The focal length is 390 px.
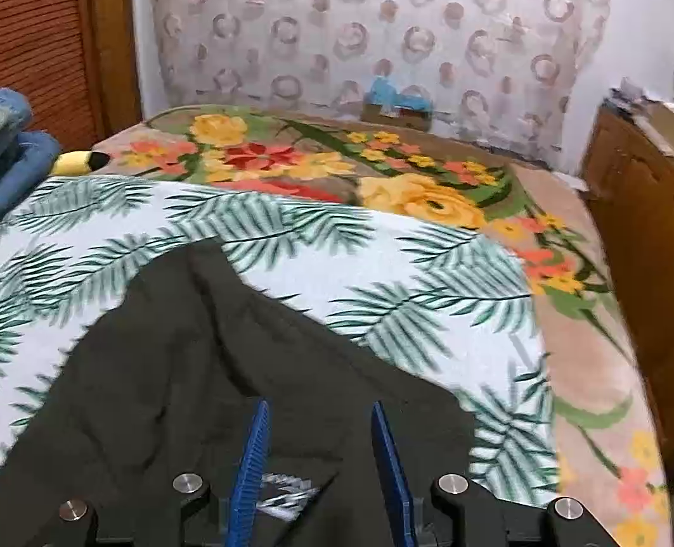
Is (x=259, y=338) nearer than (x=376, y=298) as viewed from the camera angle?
Yes

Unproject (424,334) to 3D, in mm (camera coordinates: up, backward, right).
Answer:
(-38, -249, 56)

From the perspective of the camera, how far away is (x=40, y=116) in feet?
2.565

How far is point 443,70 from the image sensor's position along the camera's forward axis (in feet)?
5.262

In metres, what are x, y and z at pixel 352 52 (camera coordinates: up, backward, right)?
(1.024, -1.639, 0.082)

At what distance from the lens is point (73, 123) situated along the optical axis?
92.0 cm

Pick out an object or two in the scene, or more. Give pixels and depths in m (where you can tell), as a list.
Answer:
- pants [209, 418]
- flowered blanket [387, 178]: 0.961 m
- small white label [288, 497]: 0.148 m

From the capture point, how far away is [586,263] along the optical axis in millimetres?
794

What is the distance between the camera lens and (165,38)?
5.546 ft

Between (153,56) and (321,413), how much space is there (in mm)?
2239

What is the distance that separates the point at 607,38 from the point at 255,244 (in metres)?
1.938

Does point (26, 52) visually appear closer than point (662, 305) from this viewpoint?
Yes

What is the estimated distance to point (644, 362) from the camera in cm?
103.1

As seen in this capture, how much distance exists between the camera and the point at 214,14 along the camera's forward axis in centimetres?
158.7

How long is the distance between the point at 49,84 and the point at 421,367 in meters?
1.142

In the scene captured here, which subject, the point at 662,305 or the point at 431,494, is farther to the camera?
the point at 662,305

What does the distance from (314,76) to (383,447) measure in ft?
6.313

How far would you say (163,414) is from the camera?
177 millimetres
